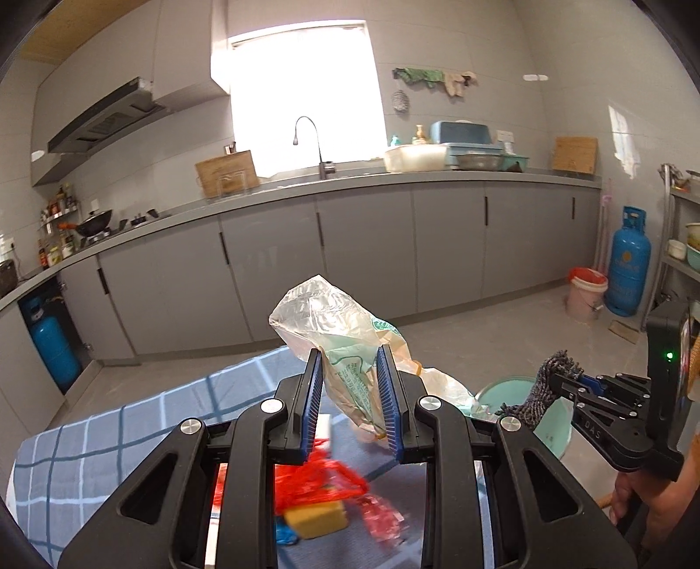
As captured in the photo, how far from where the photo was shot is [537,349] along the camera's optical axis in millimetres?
1042

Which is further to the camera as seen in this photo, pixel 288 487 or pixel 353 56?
pixel 353 56

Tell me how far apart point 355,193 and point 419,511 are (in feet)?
3.61

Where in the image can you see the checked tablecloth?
(110, 442)

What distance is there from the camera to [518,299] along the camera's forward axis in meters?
1.47

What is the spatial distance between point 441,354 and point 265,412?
1224 mm

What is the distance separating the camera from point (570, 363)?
0.21 metres

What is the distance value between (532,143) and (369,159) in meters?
1.45

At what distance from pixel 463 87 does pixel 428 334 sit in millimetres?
1724

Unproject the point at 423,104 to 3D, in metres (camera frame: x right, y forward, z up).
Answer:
(0.512, 1.451, 1.213)

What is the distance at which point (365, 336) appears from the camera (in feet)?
0.44

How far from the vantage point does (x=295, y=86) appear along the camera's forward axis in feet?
4.35

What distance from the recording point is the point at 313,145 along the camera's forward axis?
141.9 cm

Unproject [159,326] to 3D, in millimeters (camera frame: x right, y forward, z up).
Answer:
(-1016, 1202, -214)

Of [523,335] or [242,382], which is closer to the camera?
[242,382]

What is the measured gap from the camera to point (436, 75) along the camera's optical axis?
1.32 meters

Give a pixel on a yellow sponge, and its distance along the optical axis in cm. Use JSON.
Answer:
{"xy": [316, 519], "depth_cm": 17.2}

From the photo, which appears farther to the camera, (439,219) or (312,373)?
(439,219)

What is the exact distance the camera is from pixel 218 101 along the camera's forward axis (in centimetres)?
128.0

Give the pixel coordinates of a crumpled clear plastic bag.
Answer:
(345, 332)
